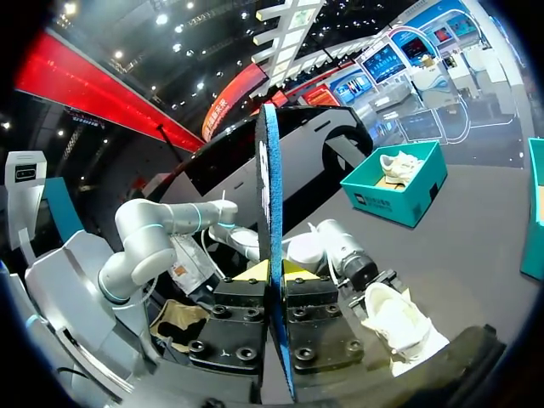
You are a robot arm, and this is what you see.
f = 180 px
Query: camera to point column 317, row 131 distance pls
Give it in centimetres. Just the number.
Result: 271.1
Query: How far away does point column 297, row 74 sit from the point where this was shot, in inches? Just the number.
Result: 234.2
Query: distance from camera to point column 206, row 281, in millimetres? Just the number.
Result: 1274
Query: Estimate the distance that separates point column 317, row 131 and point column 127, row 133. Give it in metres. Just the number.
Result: 6.286
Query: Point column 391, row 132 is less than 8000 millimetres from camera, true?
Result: yes
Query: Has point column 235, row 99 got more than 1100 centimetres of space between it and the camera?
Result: no
